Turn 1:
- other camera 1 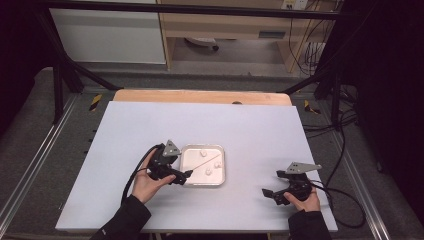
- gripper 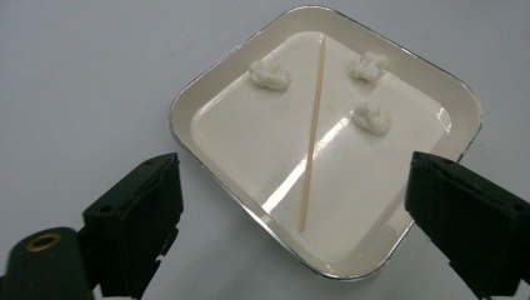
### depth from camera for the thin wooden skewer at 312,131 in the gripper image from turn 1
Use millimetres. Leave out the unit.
176

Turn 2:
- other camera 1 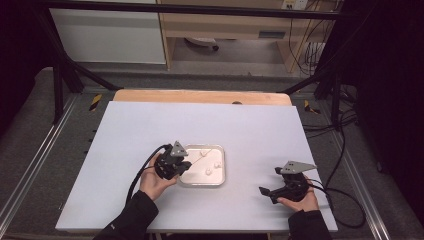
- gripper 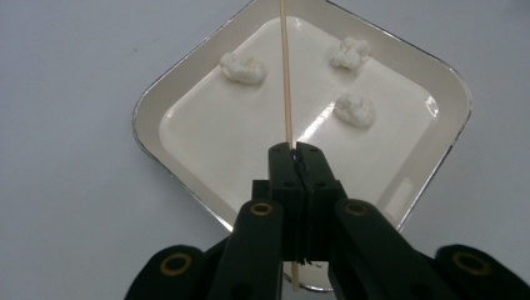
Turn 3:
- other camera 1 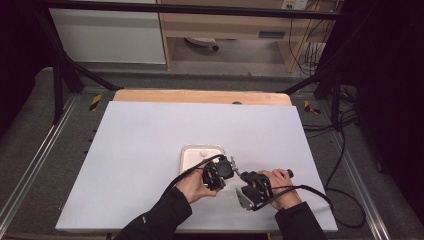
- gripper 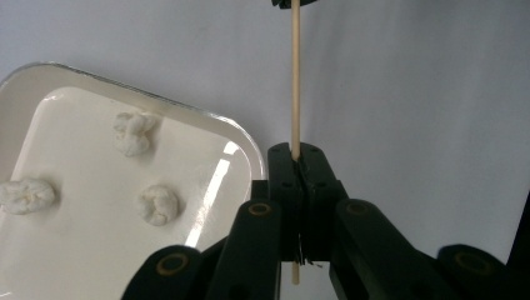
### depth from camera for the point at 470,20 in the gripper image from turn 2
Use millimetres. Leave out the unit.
197

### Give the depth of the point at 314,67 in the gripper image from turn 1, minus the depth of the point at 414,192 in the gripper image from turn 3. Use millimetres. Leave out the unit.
59

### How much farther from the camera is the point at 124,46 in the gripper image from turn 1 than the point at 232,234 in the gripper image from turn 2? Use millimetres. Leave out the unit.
155

